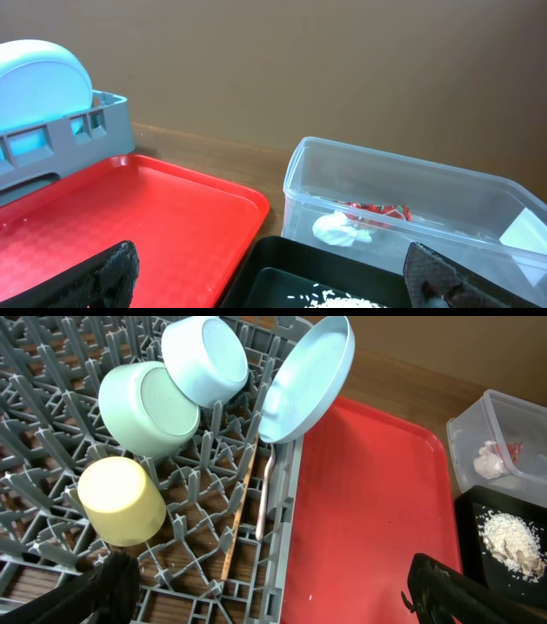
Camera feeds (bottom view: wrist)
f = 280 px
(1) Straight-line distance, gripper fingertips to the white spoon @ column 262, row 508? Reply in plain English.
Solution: Straight-line range from the fingertips to the white spoon @ column 262, row 508: 27.4 centimetres.
